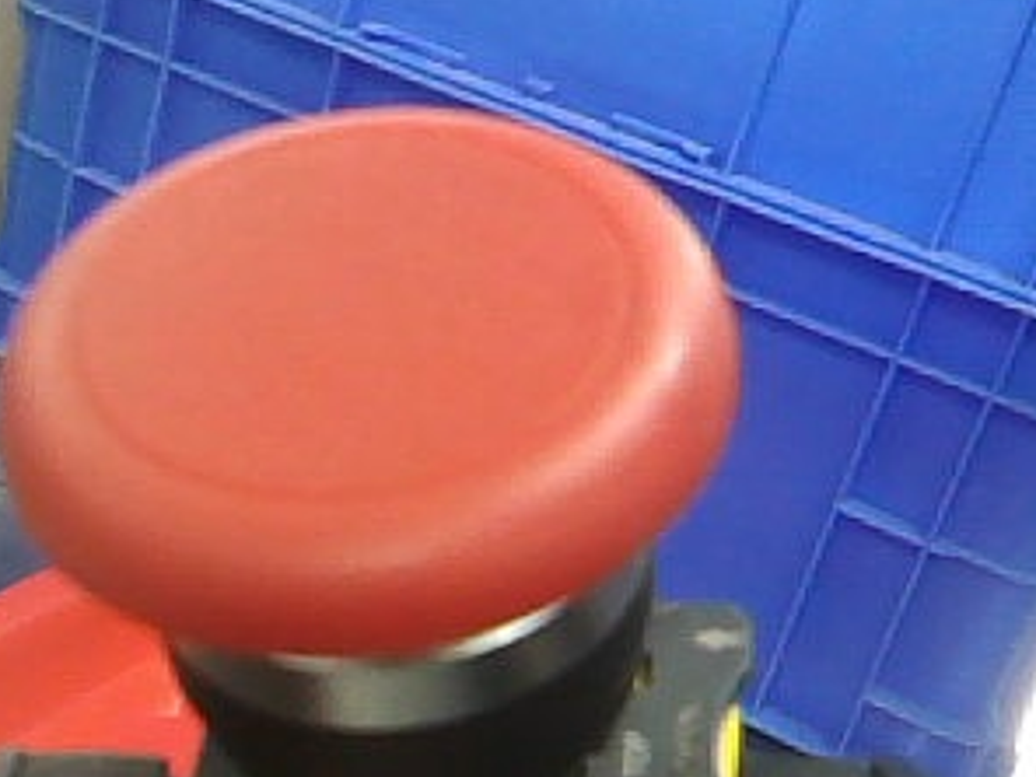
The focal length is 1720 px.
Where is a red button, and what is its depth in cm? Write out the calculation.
Pixel: (379, 372)
Edges: (1, 381), (736, 381)
Apparent span = 736 - 1 = 735 px
Real span ≈ 3.7 cm
Distance = focal length · real span / apparent span = 1720 · 3.7 / 735 = 8.7 cm
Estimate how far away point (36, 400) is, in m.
0.085
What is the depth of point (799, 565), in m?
0.538
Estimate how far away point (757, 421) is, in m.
0.532
